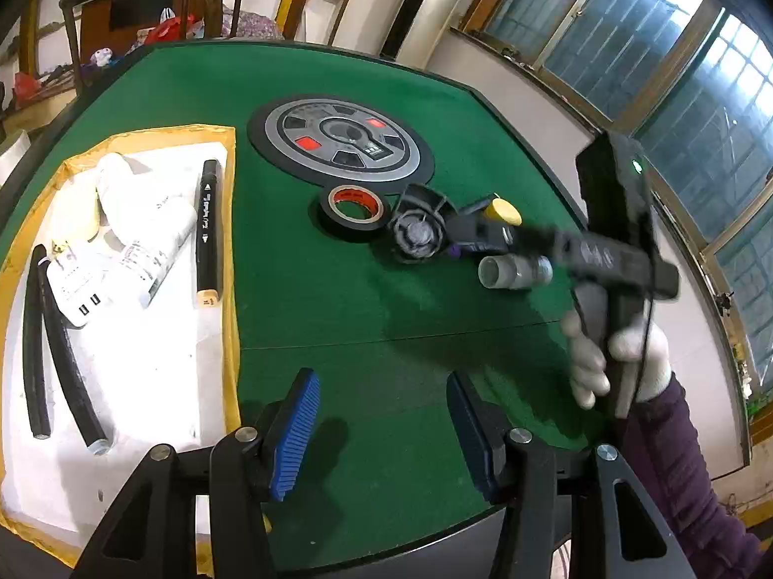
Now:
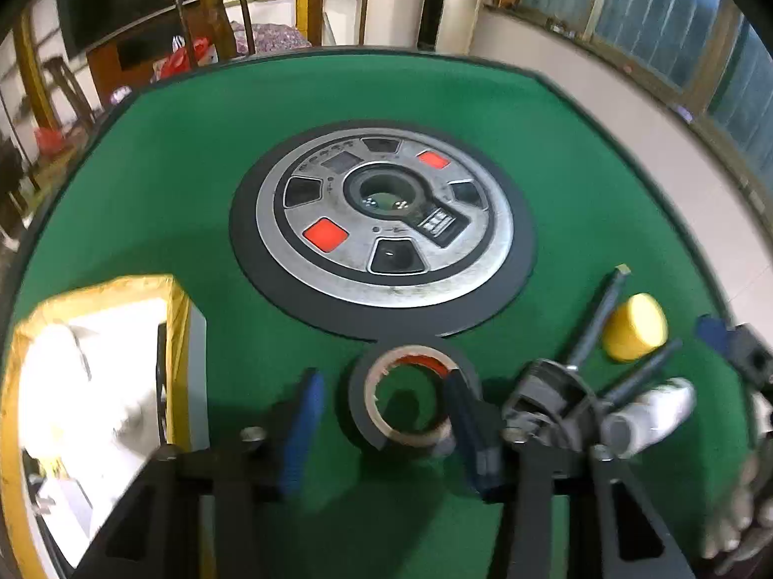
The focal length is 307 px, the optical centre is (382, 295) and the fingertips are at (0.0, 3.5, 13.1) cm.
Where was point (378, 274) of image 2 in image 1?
[336, 163]
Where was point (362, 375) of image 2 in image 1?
[326, 193]
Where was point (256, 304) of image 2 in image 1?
[263, 164]
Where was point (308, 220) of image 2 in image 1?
[298, 135]
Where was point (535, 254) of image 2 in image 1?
[432, 175]
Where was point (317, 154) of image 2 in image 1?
[304, 107]
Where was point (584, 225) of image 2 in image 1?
[472, 170]
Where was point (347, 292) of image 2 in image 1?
[318, 167]
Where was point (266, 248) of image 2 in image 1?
[271, 143]
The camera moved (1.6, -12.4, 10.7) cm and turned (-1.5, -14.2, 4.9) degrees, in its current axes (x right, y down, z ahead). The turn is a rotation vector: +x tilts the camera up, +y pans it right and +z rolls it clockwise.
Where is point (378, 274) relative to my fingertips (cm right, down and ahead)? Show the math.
Match in image 1: (336, 163)
Lens distortion: too large to triangulate
Depth: about 17.5 cm
Right of the camera = (x - centre x) * depth / focal length = (378 - 382) * 17.5 / 307 = -0.2 cm
Down from the camera = (y - centre y) * depth / focal length = (274 - 295) * 17.5 / 307 = -1.2 cm
Offset = (right, down, depth) - fingertips = (-0.2, -1.2, 17.5) - (0.0, 3.5, 13.1) = (-0.2, -4.7, 4.4) cm
Between the fingers? no
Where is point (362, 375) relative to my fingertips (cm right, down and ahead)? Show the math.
Match in image 1: (326, 193)
Lens distortion: small
Without the rotation = (326, 193) rotated by (1.5, 14.2, -4.9) degrees = (394, 188)
Parallax in y = 188 - 375 = -187 px
Pixels from centre = 188 - 295 = -107 px
Depth = (focal length * move down - pixels from centre * move ahead) / parallax = (307 * (-12.4) - (-107) * 10.7) / (-187) = (-3806.8 - (-1144.9)) / (-187) = -2661.9 / (-187) = 14.2 cm
Right of the camera = (x - centre x) * depth / focal length = (362 - 382) * 14.2 / 307 = -0.9 cm
Down from the camera = (y - centre y) * depth / focal length = (375 - 295) * 14.2 / 307 = 3.7 cm
Offset = (right, down, depth) - fingertips = (-0.9, 3.7, 14.2) - (0.0, 3.5, 13.1) = (-0.9, 0.2, 1.1) cm
Between the fingers? maybe
